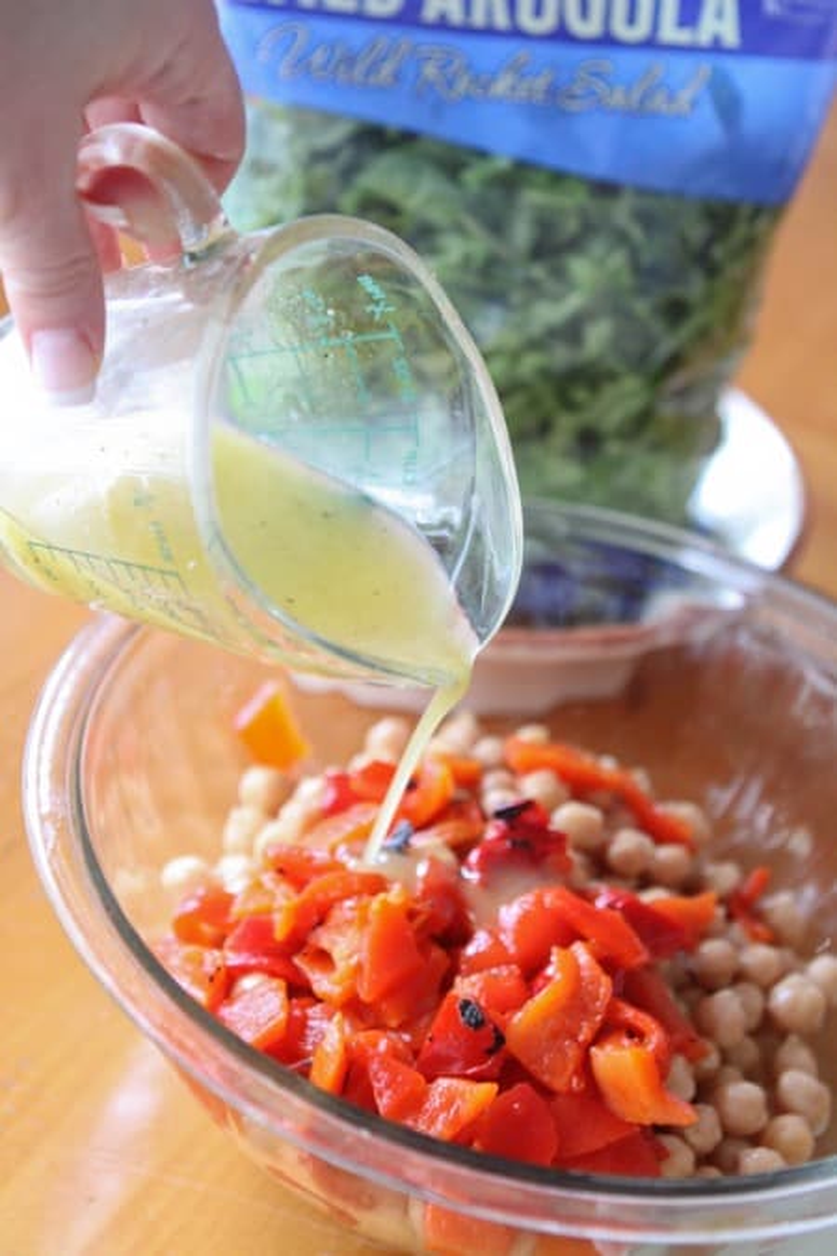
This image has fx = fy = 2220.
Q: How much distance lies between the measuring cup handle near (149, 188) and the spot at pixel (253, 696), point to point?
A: Roughly 24.4 cm
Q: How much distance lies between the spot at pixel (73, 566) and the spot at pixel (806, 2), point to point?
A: Roughly 33.5 cm
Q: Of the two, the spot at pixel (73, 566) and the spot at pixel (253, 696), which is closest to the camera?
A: The spot at pixel (73, 566)
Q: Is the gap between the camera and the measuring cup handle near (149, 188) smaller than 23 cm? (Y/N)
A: N
